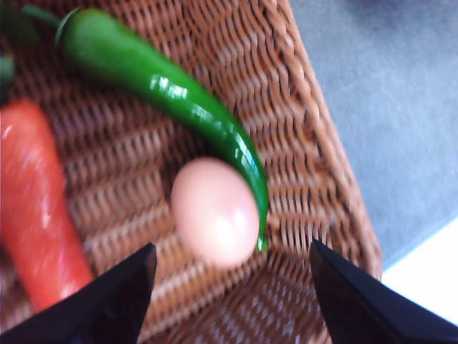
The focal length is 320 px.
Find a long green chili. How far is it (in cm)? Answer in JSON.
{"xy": [179, 100], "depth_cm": 16.6}
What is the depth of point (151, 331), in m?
0.194
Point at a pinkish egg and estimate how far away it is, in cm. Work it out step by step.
Position in the image: (215, 211)
Edge pixels: (198, 157), (233, 268)
Size in pixels = √((233 - 198)² + (268 - 157)²) = 116 px
True size ≈ 6.4 cm
Distance = focal length · true size / size in pixels = 320 · 6.4 / 116 = 17.7 cm
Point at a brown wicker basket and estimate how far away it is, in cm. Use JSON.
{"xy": [315, 165], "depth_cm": 18.3}
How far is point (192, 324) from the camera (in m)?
0.199
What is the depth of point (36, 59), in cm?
16.8
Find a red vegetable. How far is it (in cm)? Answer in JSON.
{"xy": [36, 208], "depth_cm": 14.6}
